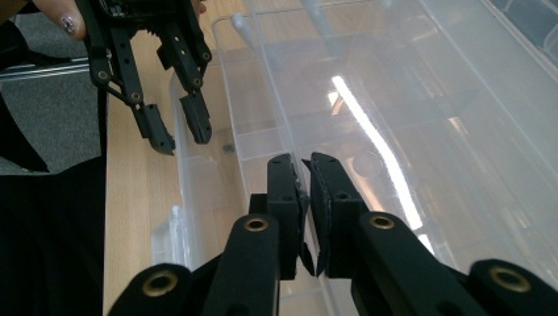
Input: Find which of the surface at (340, 202) and the surface at (130, 175) lies farther from the camera.
Output: surface at (130, 175)
Input: Find which of the surface at (288, 235) and the surface at (74, 249) lies farther from the camera.
Output: surface at (74, 249)
Input: Find which of the surface at (99, 20) and the surface at (109, 142) lies farther from the camera.
Output: surface at (109, 142)
